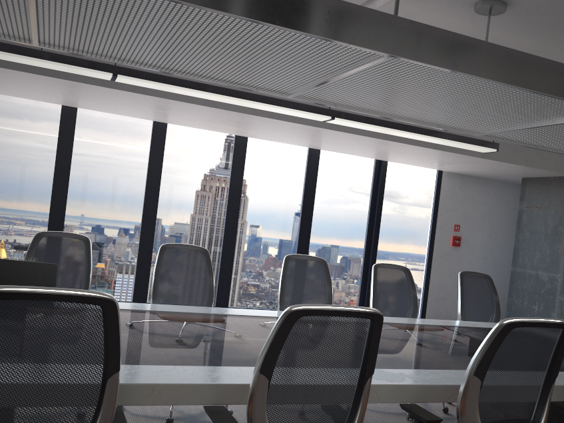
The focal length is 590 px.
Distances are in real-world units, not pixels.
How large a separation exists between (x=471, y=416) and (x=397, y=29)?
1.81 m

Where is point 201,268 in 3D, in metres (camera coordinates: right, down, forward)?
(-0.63, 0.44, 4.60)

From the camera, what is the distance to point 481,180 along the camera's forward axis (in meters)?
9.89

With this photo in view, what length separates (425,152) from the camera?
763 cm

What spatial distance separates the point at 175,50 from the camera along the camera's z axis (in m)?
3.36

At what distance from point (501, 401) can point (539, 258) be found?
6.63m

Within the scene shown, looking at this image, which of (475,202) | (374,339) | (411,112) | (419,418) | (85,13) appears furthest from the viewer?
(475,202)

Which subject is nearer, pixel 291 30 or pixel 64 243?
pixel 291 30

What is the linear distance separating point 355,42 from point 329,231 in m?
6.28

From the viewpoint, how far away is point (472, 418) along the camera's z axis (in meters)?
2.43

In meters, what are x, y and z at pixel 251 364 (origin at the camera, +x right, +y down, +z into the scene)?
(-0.14, 0.72, 2.75)

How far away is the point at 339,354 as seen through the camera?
2.21 metres

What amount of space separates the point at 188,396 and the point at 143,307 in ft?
5.68

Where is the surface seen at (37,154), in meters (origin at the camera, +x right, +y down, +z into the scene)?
(-3.06, -0.71, 7.47)

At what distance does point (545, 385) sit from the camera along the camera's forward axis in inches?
102

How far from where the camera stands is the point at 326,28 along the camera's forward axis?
2.75 metres

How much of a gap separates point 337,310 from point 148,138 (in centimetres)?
641

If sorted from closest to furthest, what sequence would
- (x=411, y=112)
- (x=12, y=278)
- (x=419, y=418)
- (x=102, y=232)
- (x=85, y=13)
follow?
(x=419, y=418) < (x=85, y=13) < (x=12, y=278) < (x=411, y=112) < (x=102, y=232)

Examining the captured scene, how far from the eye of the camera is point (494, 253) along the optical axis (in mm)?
10026

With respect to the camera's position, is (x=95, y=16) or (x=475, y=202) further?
(x=475, y=202)

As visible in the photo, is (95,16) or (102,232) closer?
(95,16)

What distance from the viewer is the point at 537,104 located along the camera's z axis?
11.7 feet

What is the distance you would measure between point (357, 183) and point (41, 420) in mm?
7586
